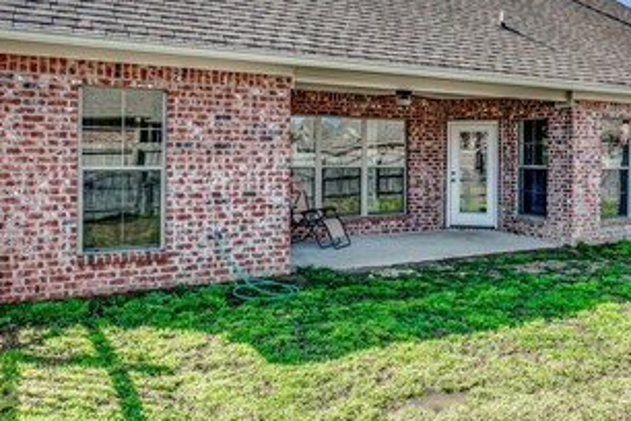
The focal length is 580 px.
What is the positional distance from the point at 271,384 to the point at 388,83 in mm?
5793

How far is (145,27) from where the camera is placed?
7237mm

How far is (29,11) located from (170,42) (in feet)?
4.93

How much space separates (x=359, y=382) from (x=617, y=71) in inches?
361

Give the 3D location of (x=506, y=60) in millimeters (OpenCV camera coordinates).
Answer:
(3309, -2587, 9551)

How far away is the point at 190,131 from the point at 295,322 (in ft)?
9.56

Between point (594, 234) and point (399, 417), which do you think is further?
point (594, 234)

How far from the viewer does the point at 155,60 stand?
7.31m

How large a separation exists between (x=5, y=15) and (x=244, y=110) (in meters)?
2.78

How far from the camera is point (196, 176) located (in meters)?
7.68

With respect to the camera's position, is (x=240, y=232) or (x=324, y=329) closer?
(x=324, y=329)

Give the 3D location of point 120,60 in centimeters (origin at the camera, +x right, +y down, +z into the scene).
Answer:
(-226, -180, 721)

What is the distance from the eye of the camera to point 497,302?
6.68 metres

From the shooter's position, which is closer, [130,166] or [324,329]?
[324,329]

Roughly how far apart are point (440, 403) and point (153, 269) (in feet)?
14.8

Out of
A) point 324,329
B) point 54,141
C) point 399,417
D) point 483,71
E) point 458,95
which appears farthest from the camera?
point 458,95

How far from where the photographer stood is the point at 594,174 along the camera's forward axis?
34.3ft

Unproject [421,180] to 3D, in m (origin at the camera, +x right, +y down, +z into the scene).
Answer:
(2.29, -0.65, 12.16)

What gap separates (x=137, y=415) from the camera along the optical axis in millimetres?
4161

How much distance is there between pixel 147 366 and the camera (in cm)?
510

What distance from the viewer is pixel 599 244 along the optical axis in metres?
10.5

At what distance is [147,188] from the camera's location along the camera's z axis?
300 inches

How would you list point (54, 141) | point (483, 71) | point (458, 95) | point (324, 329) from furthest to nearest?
point (458, 95) > point (483, 71) > point (54, 141) > point (324, 329)
